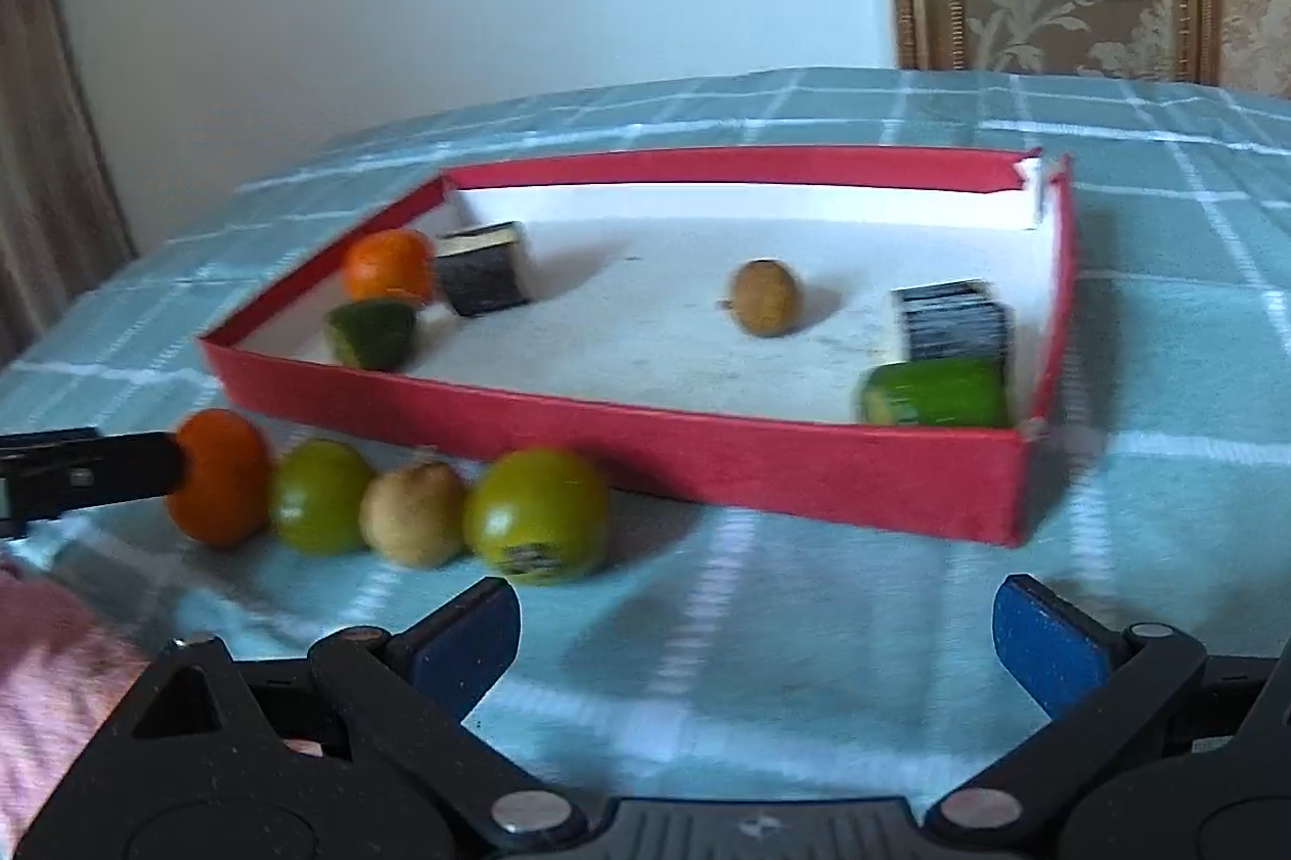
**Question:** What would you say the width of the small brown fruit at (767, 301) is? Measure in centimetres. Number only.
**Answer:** 2.4

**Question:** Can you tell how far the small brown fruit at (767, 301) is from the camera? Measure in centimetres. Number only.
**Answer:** 25.1

